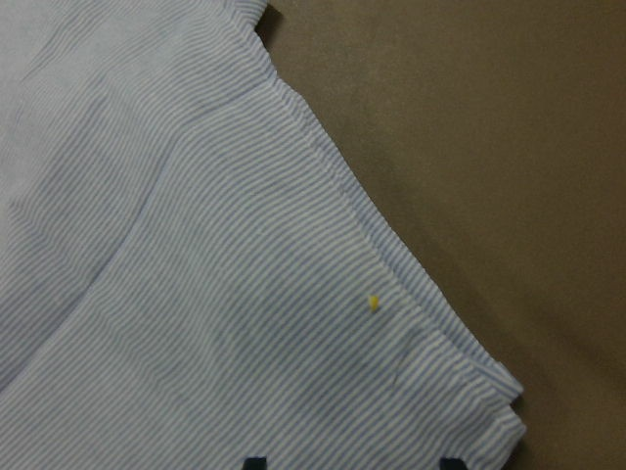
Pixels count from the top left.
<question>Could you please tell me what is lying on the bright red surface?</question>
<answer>The surface is actually brown rather than bright red, and a piece of light-coloured fabric is lying on it.</answer>
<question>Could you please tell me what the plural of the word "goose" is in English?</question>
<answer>The plural of "goose" is "geese".</answer>
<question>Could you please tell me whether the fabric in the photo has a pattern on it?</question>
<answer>Yes, the fabric has a pattern of thin stripes.</answer>
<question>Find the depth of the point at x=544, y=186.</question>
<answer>17 cm</answer>
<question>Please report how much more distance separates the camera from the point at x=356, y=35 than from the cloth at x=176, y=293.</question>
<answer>3 cm</answer>
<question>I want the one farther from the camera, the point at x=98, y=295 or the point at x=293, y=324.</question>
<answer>the point at x=98, y=295</answer>
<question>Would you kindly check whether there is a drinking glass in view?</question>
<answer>No, there is no drinking glass in view.</answer>
